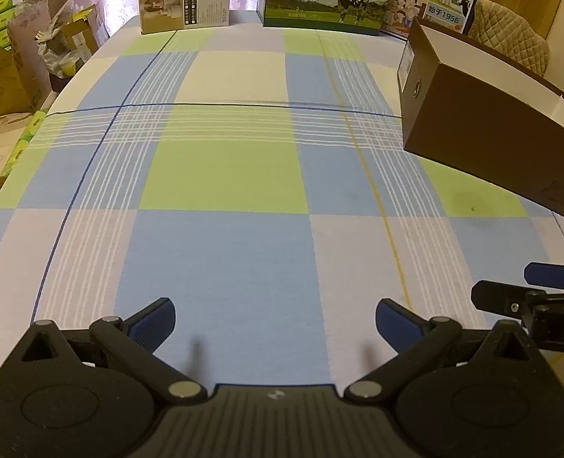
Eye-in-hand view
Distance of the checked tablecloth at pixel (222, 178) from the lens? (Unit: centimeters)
28.1
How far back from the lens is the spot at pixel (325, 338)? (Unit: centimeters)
20.2
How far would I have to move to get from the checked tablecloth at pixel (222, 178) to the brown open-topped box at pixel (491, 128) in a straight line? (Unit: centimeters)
29.7
